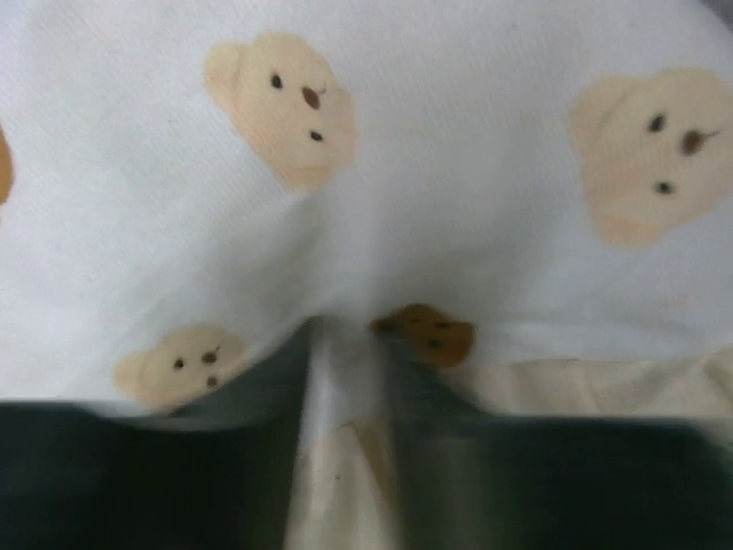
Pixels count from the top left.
Q: How far back from the lens is the spot at (344, 229)?
A: Approximately 10.8 cm.
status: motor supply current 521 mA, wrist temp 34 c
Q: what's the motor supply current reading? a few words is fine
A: 521 mA
Q: The surface at (25, 88) — depth?
A: Approximately 9.9 cm.
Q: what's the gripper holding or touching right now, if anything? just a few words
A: a piece of printed fabric
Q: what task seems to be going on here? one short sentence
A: the gripper seems to be pinching or handling some soft cloth.
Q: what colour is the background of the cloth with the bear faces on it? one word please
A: white
Q: Which has the larger depth value, the surface at (646, 250) or the surface at (118, 398)?
A: The surface at (118, 398).
